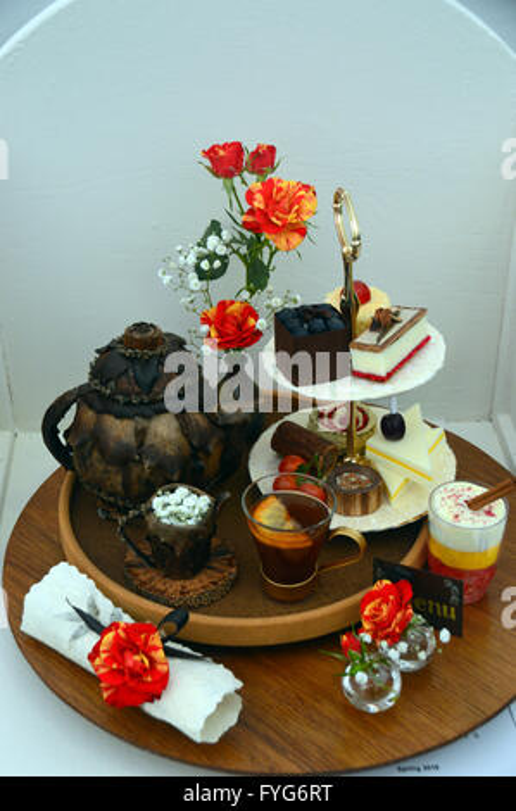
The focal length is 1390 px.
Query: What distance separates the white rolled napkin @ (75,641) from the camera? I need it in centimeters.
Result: about 102.1 cm
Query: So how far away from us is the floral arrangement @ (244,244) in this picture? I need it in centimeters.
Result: about 118.9 cm
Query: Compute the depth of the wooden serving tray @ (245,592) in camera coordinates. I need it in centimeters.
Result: about 106.4 cm
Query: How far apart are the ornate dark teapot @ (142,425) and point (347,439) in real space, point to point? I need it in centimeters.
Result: about 17.5 cm
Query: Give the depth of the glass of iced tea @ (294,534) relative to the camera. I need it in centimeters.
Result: about 102.2 cm
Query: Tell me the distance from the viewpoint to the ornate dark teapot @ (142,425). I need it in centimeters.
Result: about 109.1 cm
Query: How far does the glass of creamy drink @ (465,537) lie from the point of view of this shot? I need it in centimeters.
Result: about 104.6 cm
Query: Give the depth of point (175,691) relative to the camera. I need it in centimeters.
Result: about 97.3 cm
